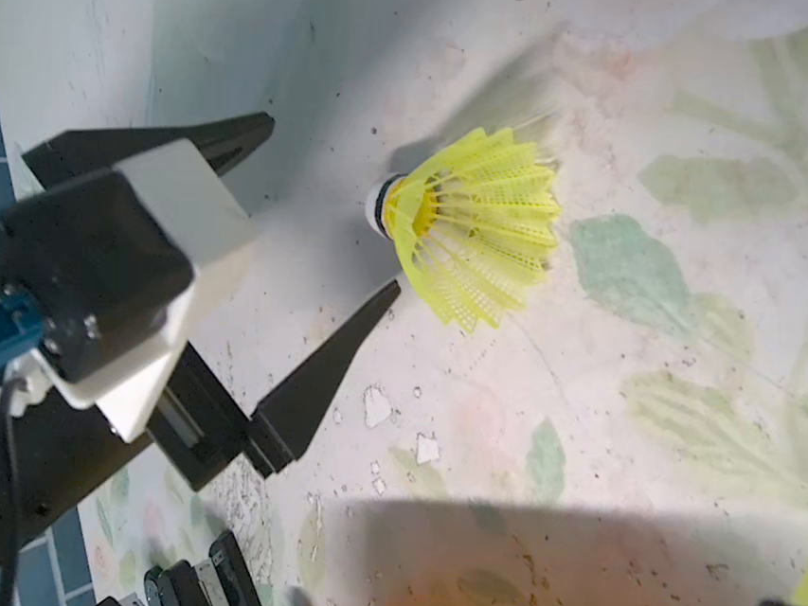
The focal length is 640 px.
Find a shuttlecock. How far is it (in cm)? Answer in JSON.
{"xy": [469, 212], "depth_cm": 25.9}
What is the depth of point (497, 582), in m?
0.28
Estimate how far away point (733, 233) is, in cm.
19.5
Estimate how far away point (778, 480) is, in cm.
19.5
